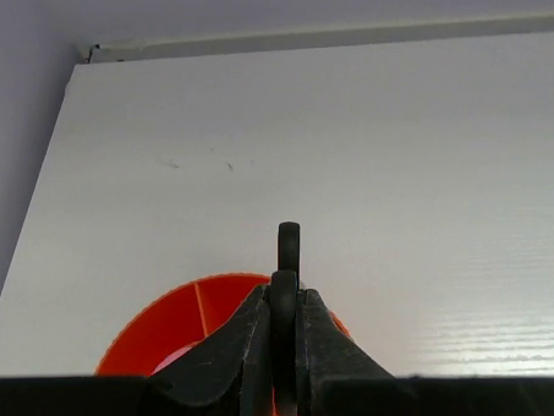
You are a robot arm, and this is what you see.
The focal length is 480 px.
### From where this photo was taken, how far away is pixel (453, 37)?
~453 mm

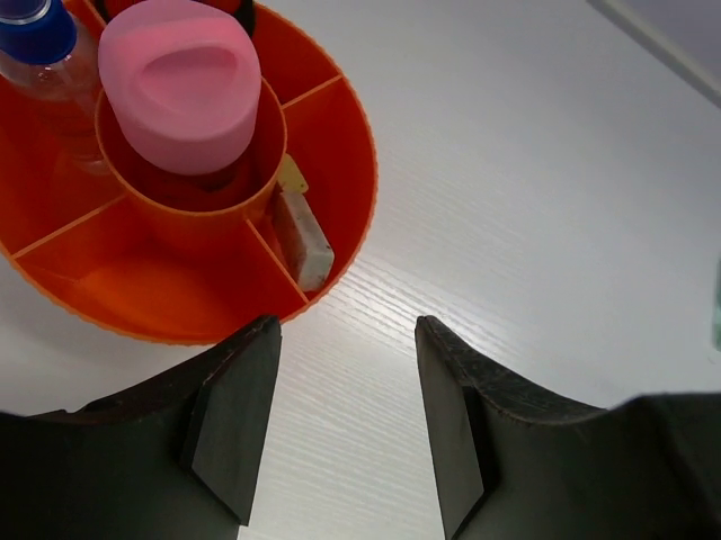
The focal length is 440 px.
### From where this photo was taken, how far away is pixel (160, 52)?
~110 mm

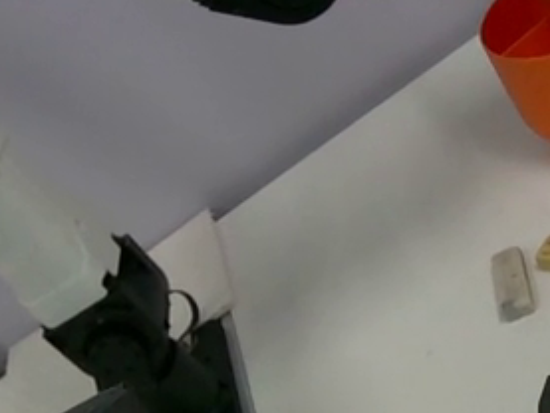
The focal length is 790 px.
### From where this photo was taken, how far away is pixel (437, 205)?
~605 mm

